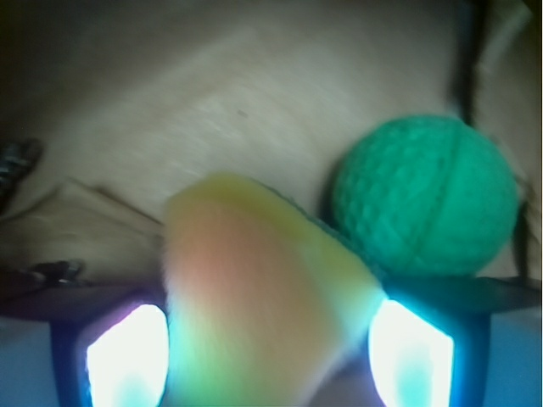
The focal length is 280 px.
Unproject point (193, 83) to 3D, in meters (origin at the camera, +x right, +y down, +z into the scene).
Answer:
(-0.018, -0.035, 0.077)

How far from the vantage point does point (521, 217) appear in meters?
0.09

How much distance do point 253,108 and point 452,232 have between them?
59 mm

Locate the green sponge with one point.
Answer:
(262, 296)

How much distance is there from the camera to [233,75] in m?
0.08

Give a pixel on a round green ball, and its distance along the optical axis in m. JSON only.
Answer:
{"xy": [423, 197], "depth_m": 0.056}

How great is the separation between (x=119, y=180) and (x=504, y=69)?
12.8 cm

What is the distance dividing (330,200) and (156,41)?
0.07 metres

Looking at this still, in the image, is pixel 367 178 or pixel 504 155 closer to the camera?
pixel 367 178

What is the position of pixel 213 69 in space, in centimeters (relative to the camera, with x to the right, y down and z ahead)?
(-1.3, -3.9, 7.7)

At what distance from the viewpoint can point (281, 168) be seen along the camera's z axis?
0.08 meters

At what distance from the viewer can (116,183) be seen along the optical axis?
77 millimetres

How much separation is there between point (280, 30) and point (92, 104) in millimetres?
56

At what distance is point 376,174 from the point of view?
6.2 centimetres

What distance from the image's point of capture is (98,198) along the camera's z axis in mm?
75

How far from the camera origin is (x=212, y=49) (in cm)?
7.6

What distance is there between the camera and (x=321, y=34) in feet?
0.26
